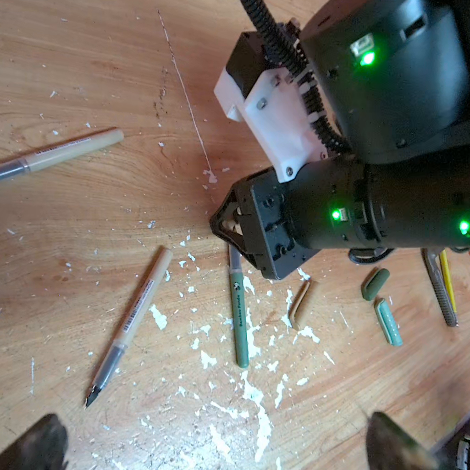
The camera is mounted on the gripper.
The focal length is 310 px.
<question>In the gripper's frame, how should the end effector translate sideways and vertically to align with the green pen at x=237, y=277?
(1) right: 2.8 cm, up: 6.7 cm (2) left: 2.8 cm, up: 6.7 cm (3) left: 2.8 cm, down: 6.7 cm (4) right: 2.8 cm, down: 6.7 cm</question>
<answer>(4)</answer>
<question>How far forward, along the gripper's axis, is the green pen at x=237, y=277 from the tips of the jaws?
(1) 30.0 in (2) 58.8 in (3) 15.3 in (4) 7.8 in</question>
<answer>(4)</answer>
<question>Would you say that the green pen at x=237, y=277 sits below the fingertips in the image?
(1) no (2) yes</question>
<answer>(1)</answer>
